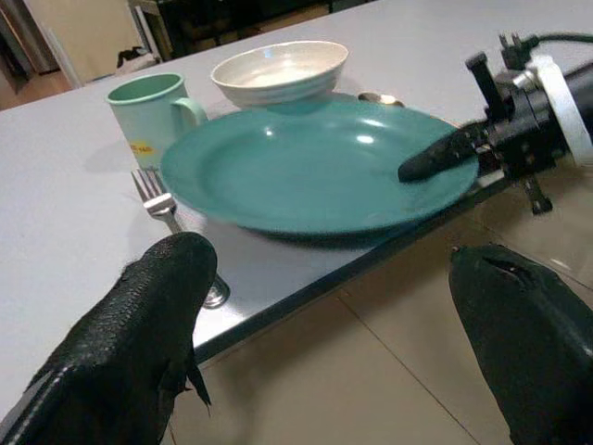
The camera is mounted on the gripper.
Check whether the distance from the camera to the surface at [512, 240] is below 700mm. Return a boolean.
Answer:
false
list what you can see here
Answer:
A plate, a bowl, a mug, a fork, part of a spoon, a table, and some black gripper parts.
Could you estimate how far the surface at [330, 269] is from the camera? Reply in plain English.
Answer:
Roughly 258mm from the viewpoint.
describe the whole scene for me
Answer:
A table is set with a teal plate near its edge, with a white bowl, a pale green mug and a fork around it. Two dark gripper fingers show at the bottom, and another black robotic gripper reaches in from the right and touches the plate. Tiled floor is visible below the table.
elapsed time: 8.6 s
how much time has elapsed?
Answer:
8.6 s
For this image, determine the depth of the surface at [319, 52]. Reply in plain English.
Answer:
454mm, roughly.
How far away does the plate at [320, 166] sit from the point where this was shot? Reply in plain English.
Answer:
It's roughly 343mm from the lens.
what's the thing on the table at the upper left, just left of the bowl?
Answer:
a light green mug
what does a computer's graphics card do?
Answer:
It renders images and video for the display and can also speed up parallel computations.
